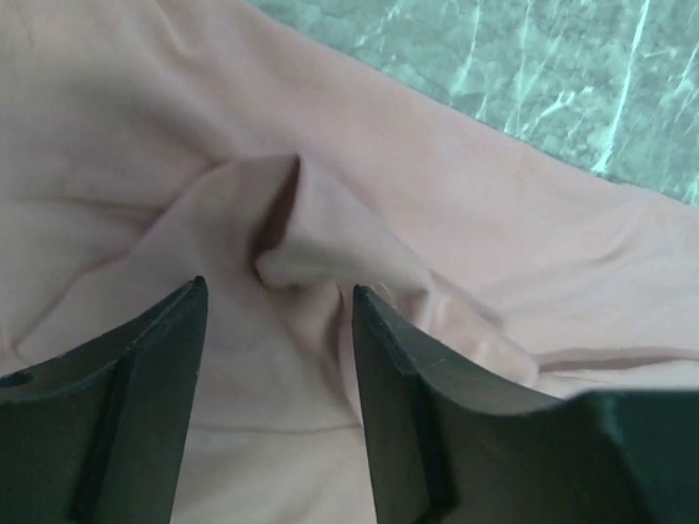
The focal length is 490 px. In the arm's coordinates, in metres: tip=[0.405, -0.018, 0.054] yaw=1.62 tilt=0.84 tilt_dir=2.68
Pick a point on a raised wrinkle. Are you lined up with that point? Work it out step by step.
Raised wrinkle: pixel (293, 227)
Going straight down, the gripper lands at: (238, 270)
Offset right in the picture ≈ 0.009 m
Offset up in the picture ≈ 0.019 m
Picture right, in the arm's axes = (cos(yaw), sin(yaw)) = (cos(1.62), sin(1.62)) = (-0.049, 0.999)
Picture up, in the arm's axes = (-sin(yaw), cos(yaw)) = (-0.999, -0.049)
Move = offset right * picture right + offset up * picture up = 0.009 * (-0.049, 0.999) + 0.019 * (-0.999, -0.049) = (-0.019, 0.008) m
Target = tip + move = (0.405, -0.018) + (-0.019, 0.008) = (0.386, -0.010) m
Length of the move = sqrt((-0.019)^2 + 0.008^2) = 0.021 m
Lined up (within 0.02 m)? 0.021 >= 0.02, so no
